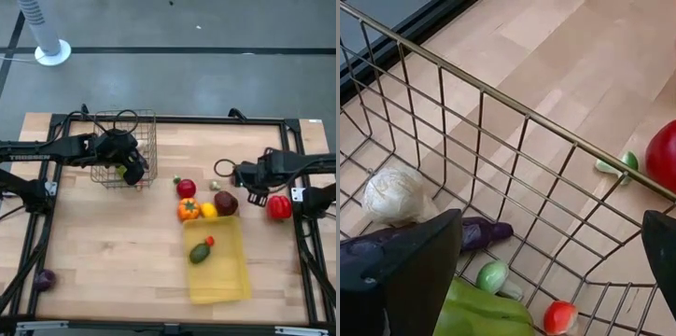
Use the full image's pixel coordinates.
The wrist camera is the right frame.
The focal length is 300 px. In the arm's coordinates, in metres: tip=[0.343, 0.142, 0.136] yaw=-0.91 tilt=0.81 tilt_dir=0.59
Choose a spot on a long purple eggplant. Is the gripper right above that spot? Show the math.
Long purple eggplant: at (478, 229)
Spot straight below the gripper: (525, 276)
Gap right in the image ≈ -0.037 m
Gap up in the image ≈ 0.029 m
Image right, in the arm's axes = (cos(yaw), sin(yaw)) = (cos(-0.91), sin(-0.91)) = (0.614, -0.790)
Image up, in the arm's axes = (-sin(yaw), cos(yaw)) = (0.790, 0.614)
Move = gap right · image right + gap up · image up = -0.037 · (0.614, -0.790) + 0.029 · (0.790, 0.614) = (0.000, 0.047) m
New position = tip + move = (0.343, 0.142) + (0.000, 0.047) = (0.343, 0.189) m
Distance to move = √(0.000² + 0.047²) = 0.047 m
Lined up (within 0.02 m)? 0.047 ≥ 0.02, so no
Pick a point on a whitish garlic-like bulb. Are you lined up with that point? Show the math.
Whitish garlic-like bulb: at (395, 195)
Spot straight below the gripper: (525, 276)
Gap right in the image ≈ -0.097 m
Gap up in the image ≈ 0.049 m
Image right, in the arm's axes = (cos(yaw), sin(yaw)) = (cos(-0.91), sin(-0.91)) = (0.614, -0.790)
Image up, in the arm's axes = (-sin(yaw), cos(yaw)) = (0.790, 0.614)
Move = gap right · image right + gap up · image up = -0.097 · (0.614, -0.790) + 0.049 · (0.790, 0.614) = (-0.021, 0.107) m
New position = tip + move = (0.343, 0.142) + (-0.021, 0.107) = (0.322, 0.249) m
Distance to move = √((-0.021)² + 0.107²) = 0.109 m
Lined up (within 0.02 m)? 0.109 ≥ 0.02, so no
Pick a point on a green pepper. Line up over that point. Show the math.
Green pepper: at (482, 316)
Spot straight below the gripper: (525, 276)
Gap right in the image ≈ -0.030 m
Gap up in the image ≈ -0.030 m
Image right, in the arm's axes = (cos(yaw), sin(yaw)) = (cos(-0.91), sin(-0.91)) = (0.614, -0.790)
Image up, in the arm's axes = (-sin(yaw), cos(yaw)) = (0.790, 0.614)
Move = gap right · image right + gap up · image up = -0.030 · (0.614, -0.790) + (-0.030) · (0.790, 0.614) = (-0.042, 0.005) m
New position = tip + move = (0.343, 0.142) + (-0.042, 0.005) = (0.301, 0.147) m
Distance to move = √((-0.042)² + 0.005²) = 0.042 m
Already lined up (within 0.02 m)? 0.042 ≥ 0.02, so no
